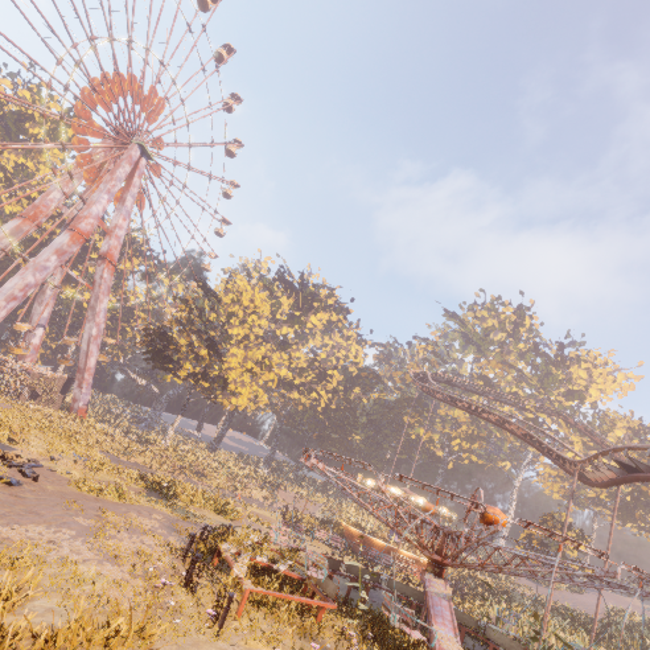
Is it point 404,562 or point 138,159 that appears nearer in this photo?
point 404,562

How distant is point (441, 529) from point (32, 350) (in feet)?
148

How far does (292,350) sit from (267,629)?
149ft

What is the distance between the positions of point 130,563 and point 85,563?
113 cm

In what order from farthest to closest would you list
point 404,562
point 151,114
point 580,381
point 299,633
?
1. point 580,381
2. point 151,114
3. point 404,562
4. point 299,633

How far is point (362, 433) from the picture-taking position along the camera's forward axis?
71.6 metres

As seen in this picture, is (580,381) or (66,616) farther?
(580,381)

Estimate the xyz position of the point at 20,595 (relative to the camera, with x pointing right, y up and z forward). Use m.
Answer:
(-5.02, -4.47, 6.39)

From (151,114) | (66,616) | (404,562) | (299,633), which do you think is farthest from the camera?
(151,114)

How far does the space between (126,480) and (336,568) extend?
11708 millimetres

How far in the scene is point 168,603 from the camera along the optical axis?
25.1ft

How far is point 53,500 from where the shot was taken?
11864mm

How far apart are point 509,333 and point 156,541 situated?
68520 mm

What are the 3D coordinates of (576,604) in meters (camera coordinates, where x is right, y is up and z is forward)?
(22.91, -25.66, 37.71)

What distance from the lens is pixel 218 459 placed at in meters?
51.6

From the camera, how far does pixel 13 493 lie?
38.2 feet

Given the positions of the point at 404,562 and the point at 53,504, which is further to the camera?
the point at 404,562

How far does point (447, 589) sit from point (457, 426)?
61396 millimetres

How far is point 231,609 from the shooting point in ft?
28.6

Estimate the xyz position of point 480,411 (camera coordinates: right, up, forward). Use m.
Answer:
(12.72, -7.32, 34.98)

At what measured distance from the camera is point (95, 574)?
768cm

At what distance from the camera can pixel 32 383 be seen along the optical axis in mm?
37132

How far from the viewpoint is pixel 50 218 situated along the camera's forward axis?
6046 cm
